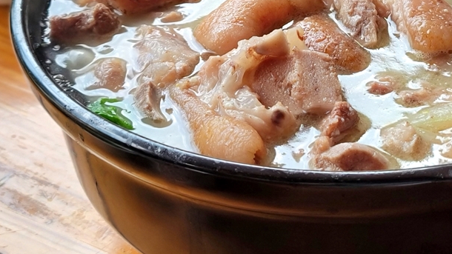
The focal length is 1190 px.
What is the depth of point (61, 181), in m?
0.597
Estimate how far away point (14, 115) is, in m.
0.639
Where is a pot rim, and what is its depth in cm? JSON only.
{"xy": [333, 177], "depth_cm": 43.8}
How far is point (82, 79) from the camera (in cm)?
54.2
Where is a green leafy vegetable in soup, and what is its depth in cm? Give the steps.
Pixel: (110, 112)
Edge pixels: (93, 101), (133, 127)
Span in the image = √((133 - 93)² + (127 - 101)²) = 48 px
Actual span ≈ 2.1 cm
Distance = focal length · actual span / span in the image = 1190 · 2.1 / 48 = 52.1 cm
